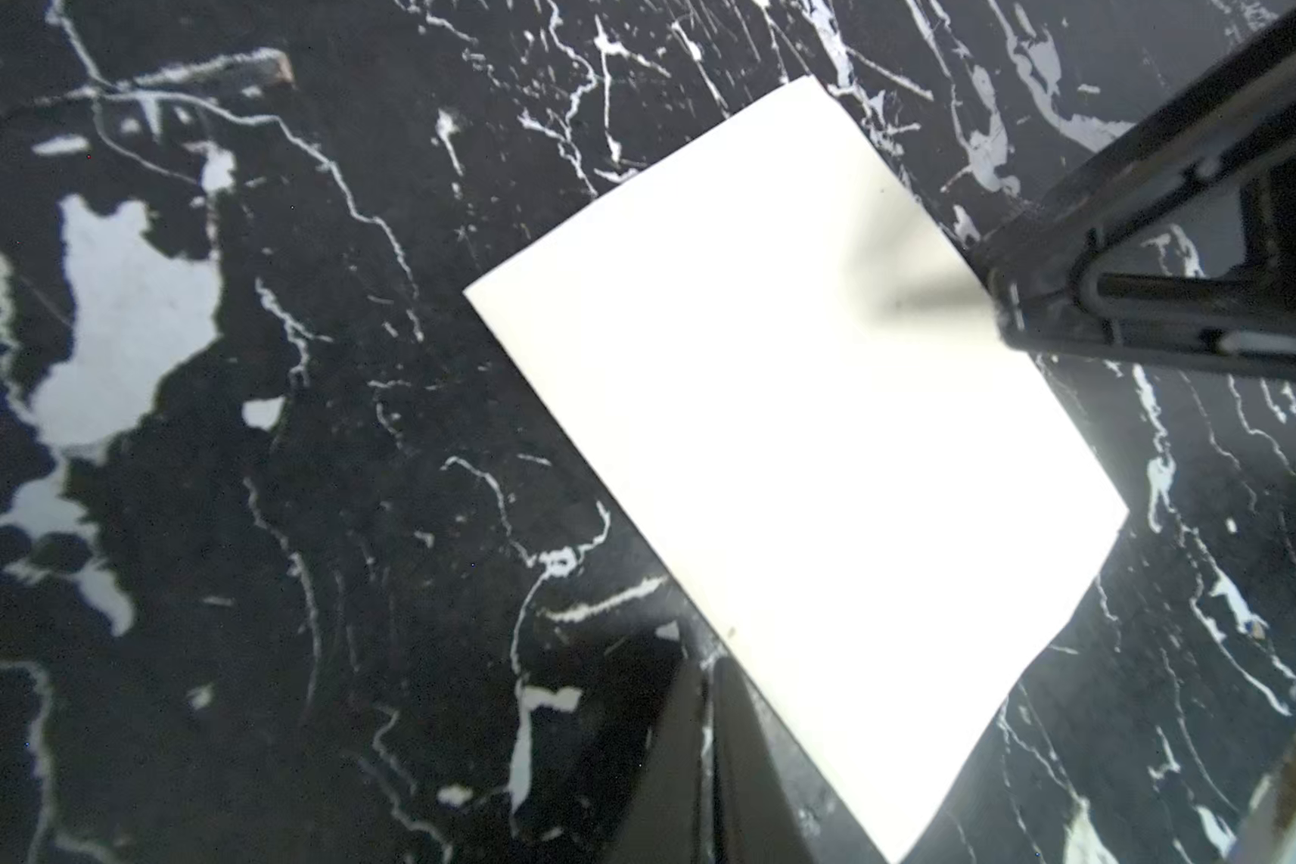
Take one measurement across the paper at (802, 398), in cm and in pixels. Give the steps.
Physical span ~ 14.4 cm
Endpoints: (637, 177), (1014, 681)
Span in the image = sqrt((1014 - 637)**2 + (681 - 177)**2) = 629 px
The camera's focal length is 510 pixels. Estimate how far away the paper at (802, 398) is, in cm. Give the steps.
Depth = focal length * physical span / span in the image = 510 * 14.4 / 629 = 11.7 cm
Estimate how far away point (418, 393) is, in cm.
9.7
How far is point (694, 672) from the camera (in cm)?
8.9
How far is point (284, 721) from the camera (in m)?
0.083
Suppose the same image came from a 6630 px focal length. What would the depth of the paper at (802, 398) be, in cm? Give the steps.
Depth = focal length * physical span / span in the image = 6630 * 14.4 / 629 = 151.8 cm
